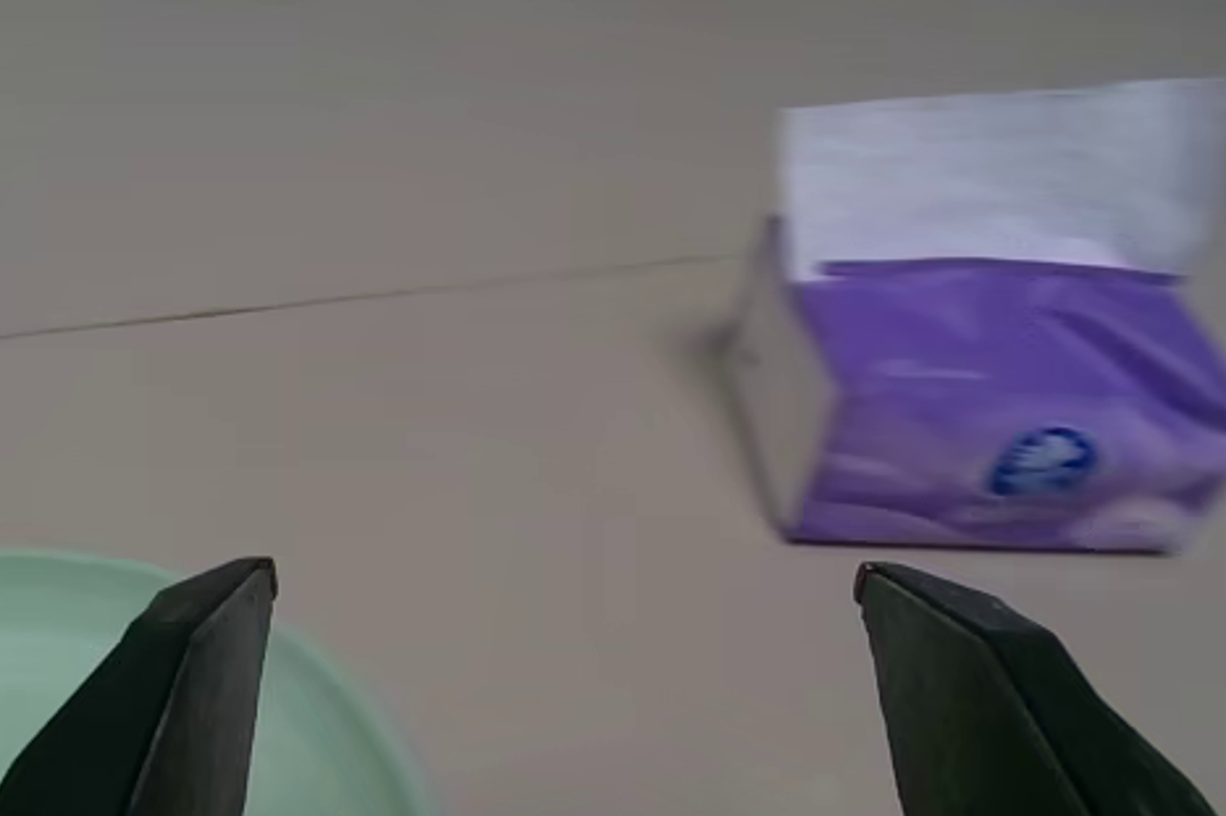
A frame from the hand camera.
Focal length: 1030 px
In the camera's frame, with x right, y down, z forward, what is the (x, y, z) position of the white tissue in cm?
(17.0, -8.4, 27.7)
